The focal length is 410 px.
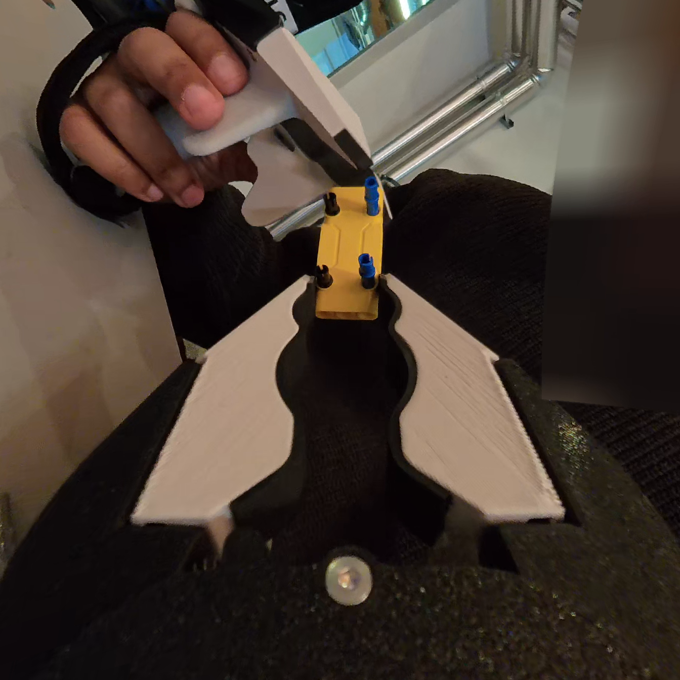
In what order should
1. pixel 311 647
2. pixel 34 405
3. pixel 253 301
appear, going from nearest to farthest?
1. pixel 311 647
2. pixel 34 405
3. pixel 253 301

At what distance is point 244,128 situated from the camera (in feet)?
0.509

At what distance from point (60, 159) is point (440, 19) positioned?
3.239m

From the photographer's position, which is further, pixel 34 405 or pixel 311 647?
pixel 34 405

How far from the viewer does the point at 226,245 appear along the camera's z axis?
0.305m

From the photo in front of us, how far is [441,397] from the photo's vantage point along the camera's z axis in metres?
0.085

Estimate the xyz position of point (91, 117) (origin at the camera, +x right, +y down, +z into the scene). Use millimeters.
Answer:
(-116, -105, 190)

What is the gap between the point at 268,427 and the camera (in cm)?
7.9

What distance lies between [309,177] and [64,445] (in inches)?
5.77

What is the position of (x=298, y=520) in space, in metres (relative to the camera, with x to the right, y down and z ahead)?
(-0.020, 0.090, 0.208)

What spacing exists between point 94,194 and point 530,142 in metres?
3.151

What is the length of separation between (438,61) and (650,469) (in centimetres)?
336.5

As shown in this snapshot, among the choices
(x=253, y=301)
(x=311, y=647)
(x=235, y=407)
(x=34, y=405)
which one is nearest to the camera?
(x=311, y=647)

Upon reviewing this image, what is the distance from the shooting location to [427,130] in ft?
9.680

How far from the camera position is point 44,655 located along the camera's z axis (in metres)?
0.051

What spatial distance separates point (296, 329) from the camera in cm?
10.5

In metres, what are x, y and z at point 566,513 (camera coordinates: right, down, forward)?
(0.036, 0.027, 0.065)

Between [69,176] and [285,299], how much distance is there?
173 mm

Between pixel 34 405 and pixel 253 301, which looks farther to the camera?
pixel 253 301

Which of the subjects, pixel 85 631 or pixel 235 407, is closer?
pixel 85 631

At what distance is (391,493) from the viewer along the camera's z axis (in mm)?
80

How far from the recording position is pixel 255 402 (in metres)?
0.084

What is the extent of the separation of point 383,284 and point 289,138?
4.64 inches
